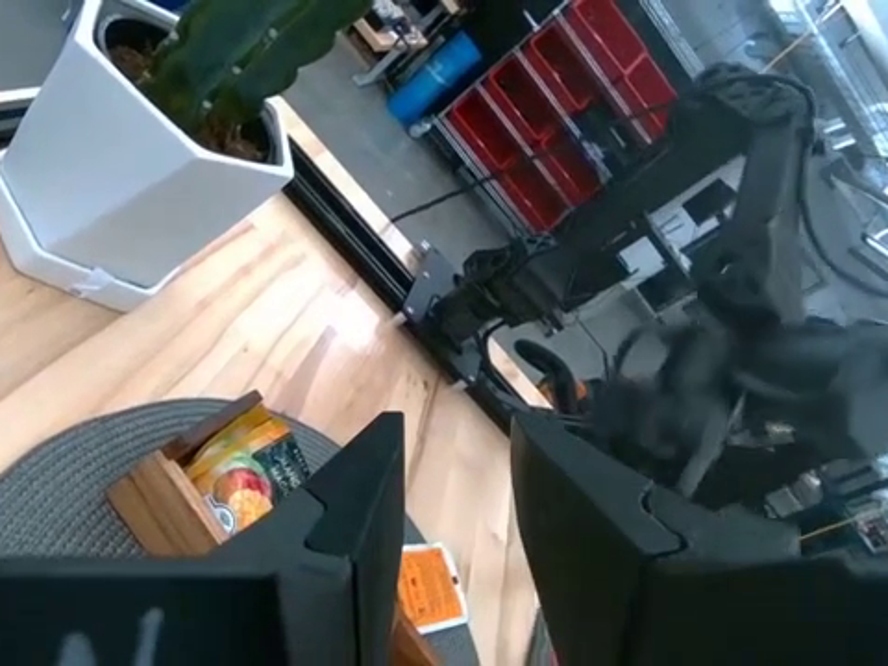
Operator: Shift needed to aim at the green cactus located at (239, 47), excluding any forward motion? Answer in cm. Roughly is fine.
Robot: Just 10 centimeters to the left and 9 centimeters up.
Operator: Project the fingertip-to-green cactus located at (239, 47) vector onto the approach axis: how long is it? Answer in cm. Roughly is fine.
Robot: The green cactus located at (239, 47): 24 centimeters.
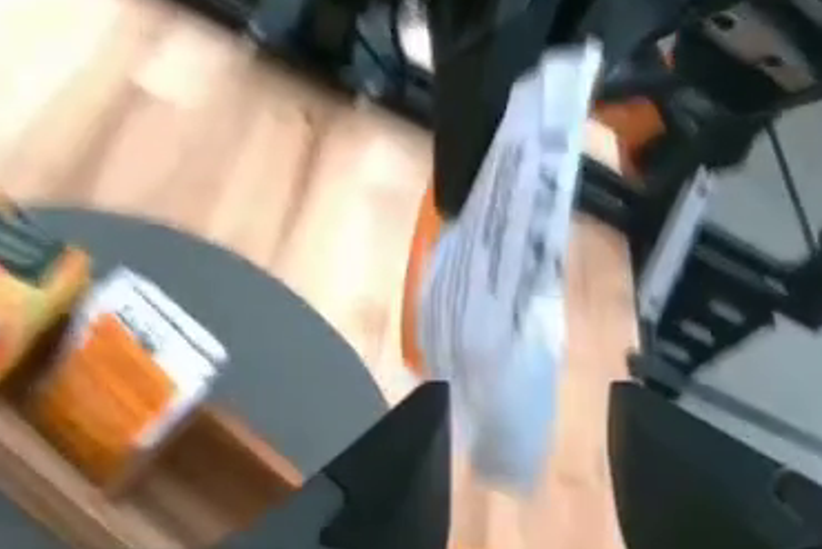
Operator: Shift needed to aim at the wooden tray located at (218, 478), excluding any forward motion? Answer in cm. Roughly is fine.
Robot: Just 14 centimeters to the left and 16 centimeters down.
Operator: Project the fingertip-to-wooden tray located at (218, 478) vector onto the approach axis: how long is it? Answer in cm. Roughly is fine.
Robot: The wooden tray located at (218, 478): 22 centimeters.
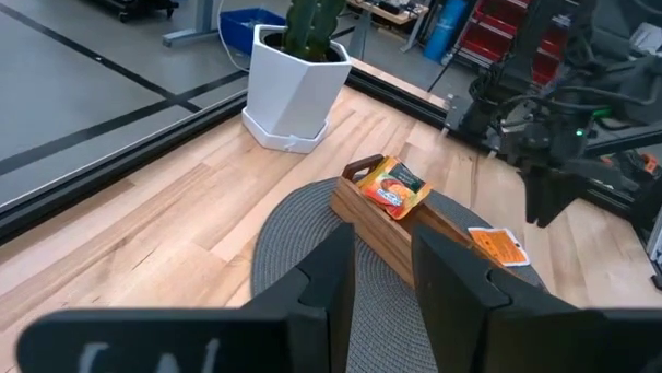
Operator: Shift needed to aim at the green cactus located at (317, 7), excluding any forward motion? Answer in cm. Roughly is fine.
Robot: Just 5 centimeters to the left and 10 centimeters up.
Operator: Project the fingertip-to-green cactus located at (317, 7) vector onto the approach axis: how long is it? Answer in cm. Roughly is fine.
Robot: The green cactus located at (317, 7): 37 centimeters.
